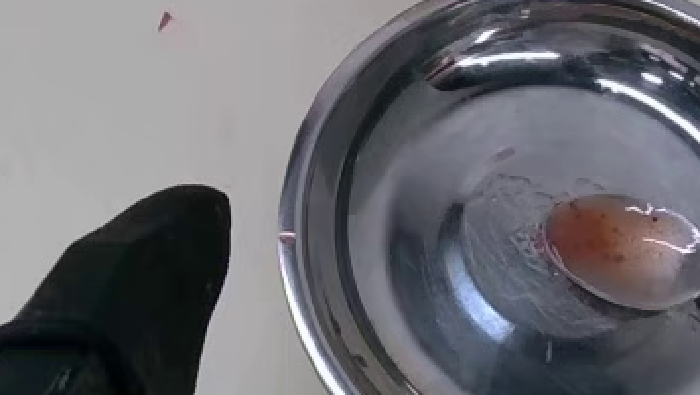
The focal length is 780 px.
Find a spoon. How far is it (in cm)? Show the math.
Position in the image: (637, 253)
Opposite edges: (640, 308), (672, 212)
Size in the image = √((672 - 640)² + (308 - 212)²) = 101 px
Physical size ≈ 2.7 cm
Depth = focal length × physical size / size in the image = 780 × 2.7 / 101 = 20.9 cm
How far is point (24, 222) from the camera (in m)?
0.208
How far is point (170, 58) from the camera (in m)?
0.230
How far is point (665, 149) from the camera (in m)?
0.215
